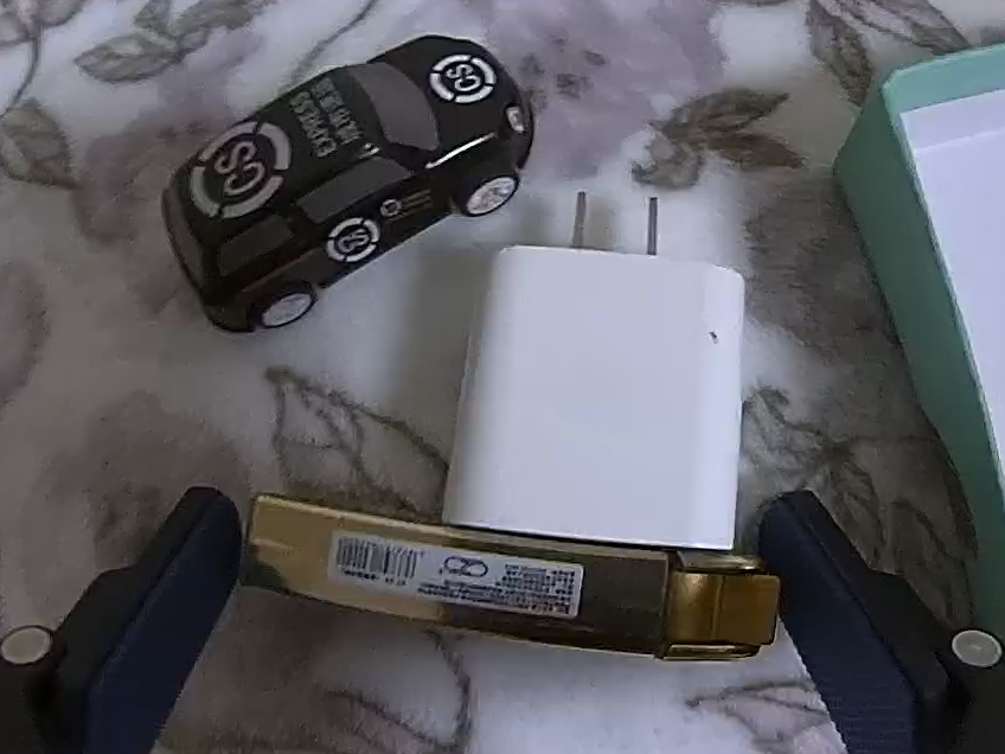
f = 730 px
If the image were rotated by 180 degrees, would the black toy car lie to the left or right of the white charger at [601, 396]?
right
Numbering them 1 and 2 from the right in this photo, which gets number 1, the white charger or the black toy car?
the white charger
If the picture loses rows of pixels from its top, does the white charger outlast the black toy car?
yes
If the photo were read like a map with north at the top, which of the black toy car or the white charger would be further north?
the black toy car
